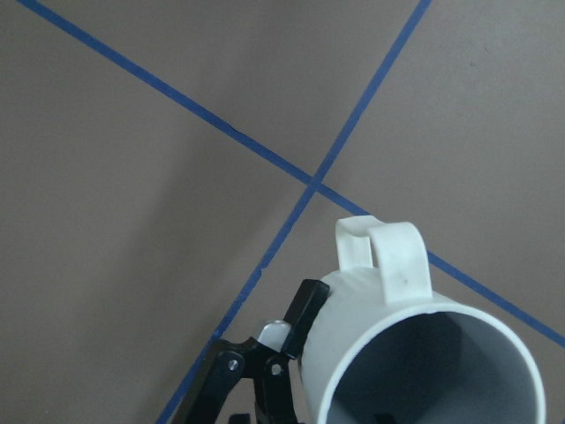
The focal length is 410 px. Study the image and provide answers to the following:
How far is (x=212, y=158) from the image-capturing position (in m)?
0.408

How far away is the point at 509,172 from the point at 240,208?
0.282 meters

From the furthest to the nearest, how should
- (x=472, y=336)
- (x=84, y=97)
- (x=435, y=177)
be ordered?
(x=435, y=177), (x=84, y=97), (x=472, y=336)

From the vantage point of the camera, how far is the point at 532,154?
1.404ft

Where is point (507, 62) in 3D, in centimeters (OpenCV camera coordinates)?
(22.8, -15.5, 41.6)

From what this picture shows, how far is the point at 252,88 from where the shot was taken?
1.322 ft

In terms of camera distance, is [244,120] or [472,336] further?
[244,120]

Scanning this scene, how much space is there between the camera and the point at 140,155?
0.403m

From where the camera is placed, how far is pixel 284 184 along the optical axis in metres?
0.415

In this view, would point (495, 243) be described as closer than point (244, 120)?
No

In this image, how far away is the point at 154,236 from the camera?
1.354 feet

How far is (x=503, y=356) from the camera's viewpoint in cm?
18.5

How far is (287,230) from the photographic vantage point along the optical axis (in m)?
0.421

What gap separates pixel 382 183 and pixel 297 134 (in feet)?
0.328

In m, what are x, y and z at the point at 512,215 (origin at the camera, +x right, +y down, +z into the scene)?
(0.242, 0.001, 0.433)

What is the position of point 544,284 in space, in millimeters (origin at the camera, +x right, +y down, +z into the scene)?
(283, 76, 444)

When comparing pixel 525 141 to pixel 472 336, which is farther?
pixel 525 141

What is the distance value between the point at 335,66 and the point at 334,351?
31.4 cm

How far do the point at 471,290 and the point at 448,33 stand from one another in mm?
266

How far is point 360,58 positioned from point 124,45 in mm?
228

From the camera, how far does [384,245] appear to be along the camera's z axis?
6.71 inches

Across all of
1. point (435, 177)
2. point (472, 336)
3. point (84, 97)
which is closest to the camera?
point (472, 336)

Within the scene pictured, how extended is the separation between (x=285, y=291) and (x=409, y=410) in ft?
0.718
